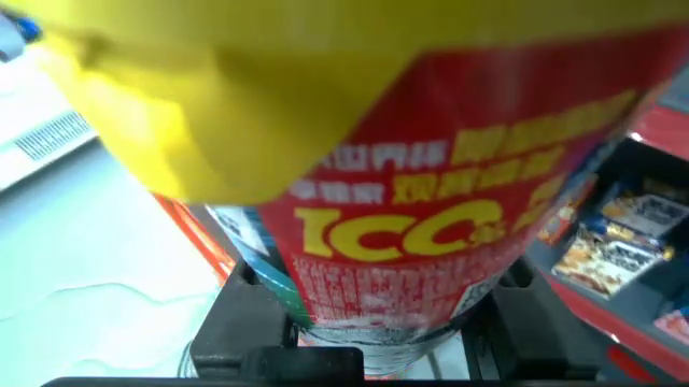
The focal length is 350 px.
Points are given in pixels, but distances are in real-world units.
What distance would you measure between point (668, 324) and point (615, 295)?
0.259 ft

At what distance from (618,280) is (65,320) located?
156.0 cm

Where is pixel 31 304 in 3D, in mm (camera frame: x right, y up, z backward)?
(-1067, -363, -1170)

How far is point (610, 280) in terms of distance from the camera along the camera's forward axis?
635 millimetres

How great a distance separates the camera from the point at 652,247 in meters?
0.573

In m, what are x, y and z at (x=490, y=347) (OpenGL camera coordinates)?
(0.031, -0.033, -0.078)

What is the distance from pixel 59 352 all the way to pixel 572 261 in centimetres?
146.8

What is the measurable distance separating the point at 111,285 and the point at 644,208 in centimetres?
148.1

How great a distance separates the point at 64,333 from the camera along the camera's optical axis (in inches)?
45.42

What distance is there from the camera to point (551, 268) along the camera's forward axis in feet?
2.291

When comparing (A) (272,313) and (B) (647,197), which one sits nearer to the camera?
(A) (272,313)

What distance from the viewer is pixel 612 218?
1.992 ft

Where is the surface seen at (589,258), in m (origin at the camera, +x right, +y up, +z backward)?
(0.437, -0.112, -0.642)

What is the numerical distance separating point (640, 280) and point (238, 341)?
78.1cm

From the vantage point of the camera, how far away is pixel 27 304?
3.838 ft

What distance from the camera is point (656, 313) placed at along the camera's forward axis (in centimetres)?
62.0

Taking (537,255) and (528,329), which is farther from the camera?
(537,255)

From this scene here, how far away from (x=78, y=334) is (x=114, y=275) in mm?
210

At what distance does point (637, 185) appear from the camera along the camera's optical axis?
62.6 cm

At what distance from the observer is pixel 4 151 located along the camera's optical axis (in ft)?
3.965
